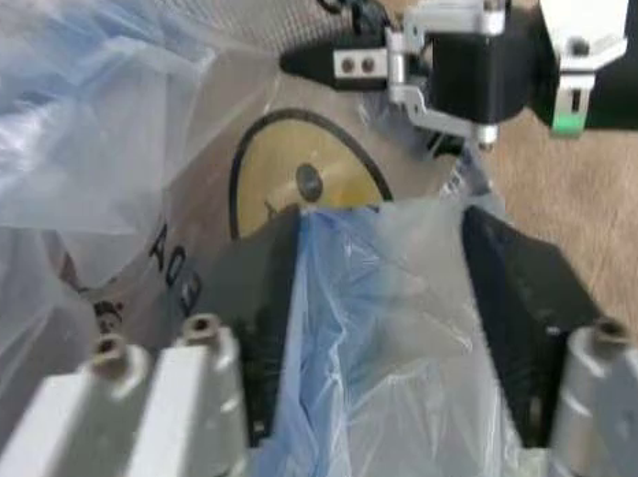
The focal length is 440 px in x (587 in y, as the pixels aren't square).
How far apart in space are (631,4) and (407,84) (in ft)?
0.29

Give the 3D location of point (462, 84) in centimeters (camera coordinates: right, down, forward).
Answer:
(5.9, -4.8, 17.8)

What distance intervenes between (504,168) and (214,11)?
0.56 metres

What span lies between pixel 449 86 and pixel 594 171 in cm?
63.6

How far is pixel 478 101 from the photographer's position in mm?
174

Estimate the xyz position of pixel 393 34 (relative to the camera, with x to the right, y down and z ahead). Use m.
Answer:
(0.034, -0.070, 0.200)

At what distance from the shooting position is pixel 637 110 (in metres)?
0.16

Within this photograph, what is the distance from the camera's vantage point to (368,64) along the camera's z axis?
21.1 centimetres

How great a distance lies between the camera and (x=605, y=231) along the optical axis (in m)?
0.66

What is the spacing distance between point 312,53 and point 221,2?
0.05 meters

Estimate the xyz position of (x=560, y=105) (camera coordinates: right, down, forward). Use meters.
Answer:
(0.095, -0.039, 0.167)

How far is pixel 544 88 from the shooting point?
17.2cm

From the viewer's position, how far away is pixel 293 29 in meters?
0.22

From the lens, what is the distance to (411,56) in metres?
0.20

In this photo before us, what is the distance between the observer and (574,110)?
0.17 metres

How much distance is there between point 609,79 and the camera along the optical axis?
6.32 inches
